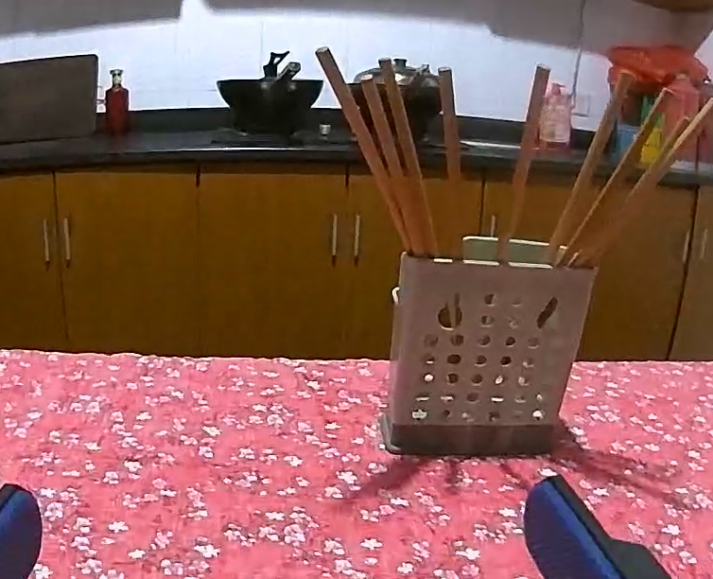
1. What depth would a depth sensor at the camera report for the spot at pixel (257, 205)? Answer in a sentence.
It's 4.8 ft away.
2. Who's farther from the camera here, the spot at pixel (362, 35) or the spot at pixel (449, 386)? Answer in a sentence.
The farther one is the spot at pixel (362, 35).
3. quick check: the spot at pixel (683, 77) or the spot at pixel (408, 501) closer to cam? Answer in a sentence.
The spot at pixel (408, 501) is closest.
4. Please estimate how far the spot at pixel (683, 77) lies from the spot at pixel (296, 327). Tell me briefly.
approx 5.4 ft
